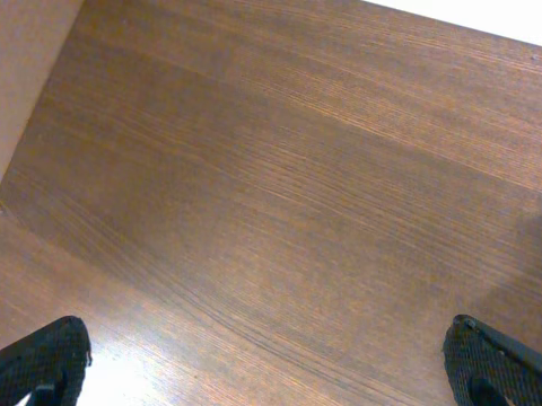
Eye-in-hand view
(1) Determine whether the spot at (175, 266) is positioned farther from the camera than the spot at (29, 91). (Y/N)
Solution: N
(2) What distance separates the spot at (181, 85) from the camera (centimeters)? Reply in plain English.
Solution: Looks like 47 cm.
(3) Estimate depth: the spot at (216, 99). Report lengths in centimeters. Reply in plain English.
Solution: Approximately 46 cm.
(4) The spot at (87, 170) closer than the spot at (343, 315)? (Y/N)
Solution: N
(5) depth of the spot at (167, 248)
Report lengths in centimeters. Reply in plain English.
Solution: About 44 cm from the camera.
